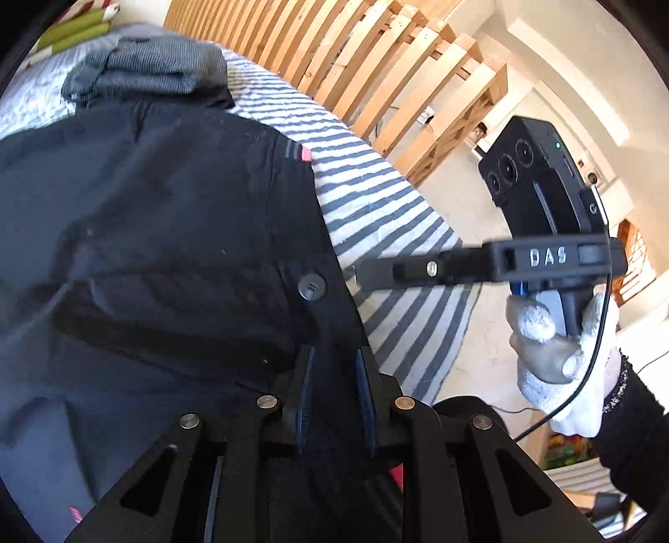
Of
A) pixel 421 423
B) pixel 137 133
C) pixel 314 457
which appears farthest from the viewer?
pixel 137 133

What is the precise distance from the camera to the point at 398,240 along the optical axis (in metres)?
0.27

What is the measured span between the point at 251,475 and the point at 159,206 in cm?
17.9

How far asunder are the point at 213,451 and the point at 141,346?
83 millimetres

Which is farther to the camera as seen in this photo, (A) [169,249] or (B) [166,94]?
(B) [166,94]

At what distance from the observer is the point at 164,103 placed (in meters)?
0.19

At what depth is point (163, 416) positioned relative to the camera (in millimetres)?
98

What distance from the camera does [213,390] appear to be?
119 mm

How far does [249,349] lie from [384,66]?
0.49m

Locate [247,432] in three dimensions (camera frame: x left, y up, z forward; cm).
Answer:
(2.4, -4.0, 6.1)

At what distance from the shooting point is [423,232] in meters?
0.30

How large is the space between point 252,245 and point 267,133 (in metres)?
0.15

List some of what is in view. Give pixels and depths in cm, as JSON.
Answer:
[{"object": "round button", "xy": [312, 287], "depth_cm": 16.9}]

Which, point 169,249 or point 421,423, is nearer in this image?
point 421,423

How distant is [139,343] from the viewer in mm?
108

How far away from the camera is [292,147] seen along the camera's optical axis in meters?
0.24

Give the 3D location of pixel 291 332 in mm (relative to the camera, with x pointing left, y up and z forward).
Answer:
(26, -27, 153)

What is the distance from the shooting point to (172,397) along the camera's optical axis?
0.11 m
